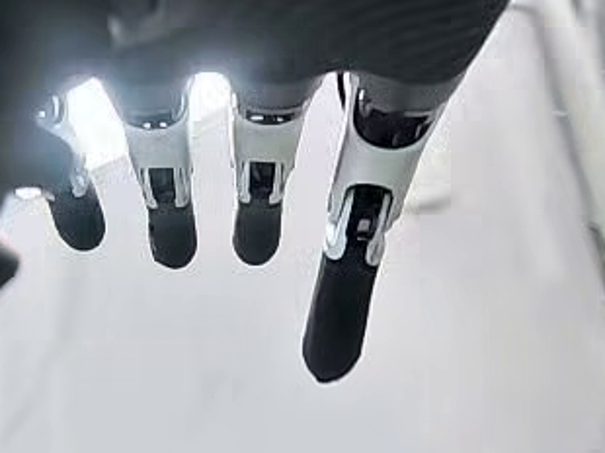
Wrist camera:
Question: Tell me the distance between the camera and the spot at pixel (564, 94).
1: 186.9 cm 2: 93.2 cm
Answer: 2

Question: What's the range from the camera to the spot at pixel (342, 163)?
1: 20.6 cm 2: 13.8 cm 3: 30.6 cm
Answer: 2

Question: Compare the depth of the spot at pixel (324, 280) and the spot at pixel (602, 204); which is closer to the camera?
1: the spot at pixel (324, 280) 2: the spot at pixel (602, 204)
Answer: 1

